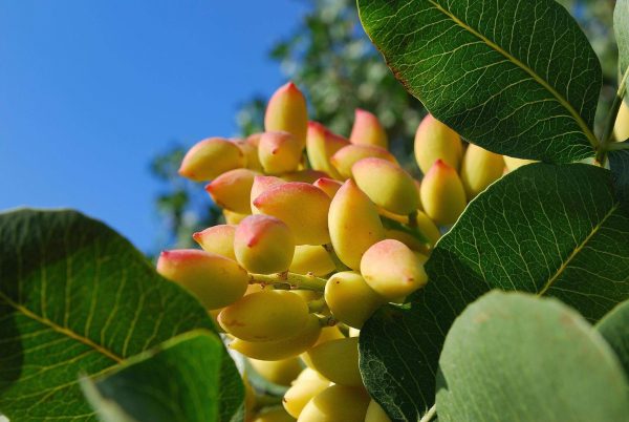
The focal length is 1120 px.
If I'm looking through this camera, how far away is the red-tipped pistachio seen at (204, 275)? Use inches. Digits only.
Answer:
10.6
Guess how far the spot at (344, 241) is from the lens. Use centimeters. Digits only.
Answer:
28.8
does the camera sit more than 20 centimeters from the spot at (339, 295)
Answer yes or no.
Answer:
yes
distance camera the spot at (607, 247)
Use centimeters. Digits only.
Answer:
27.8
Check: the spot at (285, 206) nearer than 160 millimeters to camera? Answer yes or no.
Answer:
no
